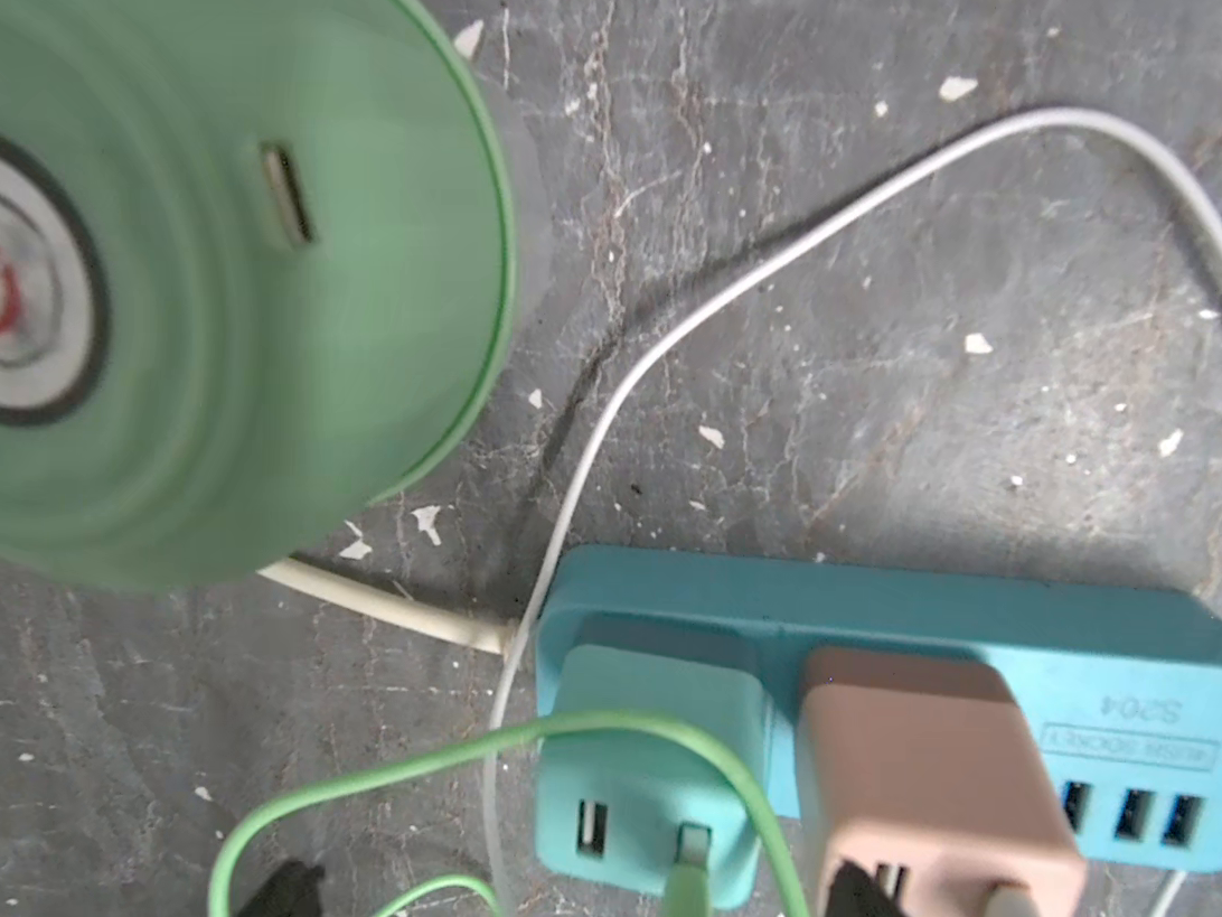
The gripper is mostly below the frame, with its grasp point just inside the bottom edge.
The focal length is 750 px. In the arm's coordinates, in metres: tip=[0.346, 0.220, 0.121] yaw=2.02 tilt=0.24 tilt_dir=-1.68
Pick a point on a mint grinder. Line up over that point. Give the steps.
Mint grinder: pixel (128, 226)
Spot straight below the gripper: (646, 638)
Gap right in the image ≈ -0.046 m
Gap up in the image ≈ 0.075 m
Image right, in the arm's axes = (cos(yaw), sin(yaw)) = (cos(2.02), sin(2.02)) = (-0.434, 0.901)
Image up, in the arm's axes = (-sin(yaw), cos(yaw)) = (-0.901, -0.434)
Move = gap right × image right + gap up × image up = -0.046 × (-0.434, 0.901) + 0.075 × (-0.901, -0.434) = (-0.048, -0.074) m
Goal = tip + move = (0.346, 0.220) + (-0.048, -0.074) = (0.298, 0.146) m
Length of the move = √((-0.048)² + (-0.074)²) = 0.088 m
Lined up before the move (within 0.02 m)? 0.088 ≥ 0.02, so no
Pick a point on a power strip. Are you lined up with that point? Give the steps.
Power strip: pixel (882, 611)
Spot straight below the gripper: (646, 638)
Gap right in the image ≈ 0.049 m
Gap up in the image ≈ -0.004 m
Image right, in the arm's axes = (cos(yaw), sin(yaw)) = (cos(2.02), sin(2.02)) = (-0.434, 0.901)
Image up, in the arm's axes = (-sin(yaw), cos(yaw)) = (-0.901, -0.434)
Move = gap right × image right + gap up × image up = 0.049 × (-0.434, 0.901) + (-0.004) × (-0.901, -0.434) = (-0.018, 0.046) m
Goal = tip + move = (0.346, 0.220) + (-0.018, 0.046) = (0.328, 0.266) m
Length of the move = √((-0.018)² + 0.046²) = 0.049 m
Lined up (within 0.02 m)? 0.049 ≥ 0.02, so no
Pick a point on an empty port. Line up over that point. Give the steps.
Empty port: pixel (288, 197)
Spot straight below the gripper: (646, 638)
Gap right in the image ≈ -0.030 m
Gap up in the image ≈ 0.078 m
Image right, in the arm's axes = (cos(yaw), sin(yaw)) = (cos(2.02), sin(2.02)) = (-0.434, 0.901)
Image up, in the arm's axes = (-sin(yaw), cos(yaw)) = (-0.901, -0.434)
Move = gap right × image right + gap up × image up = -0.030 × (-0.434, 0.901) + 0.078 × (-0.901, -0.434) = (-0.057, -0.061) m
Goal = tip + move = (0.346, 0.220) + (-0.057, -0.061) = (0.289, 0.159) m
Length of the move = √((-0.057)² + (-0.061)²) = 0.083 m
Lined up before the move (within 0.02 m)? 0.083 ≥ 0.02, so no
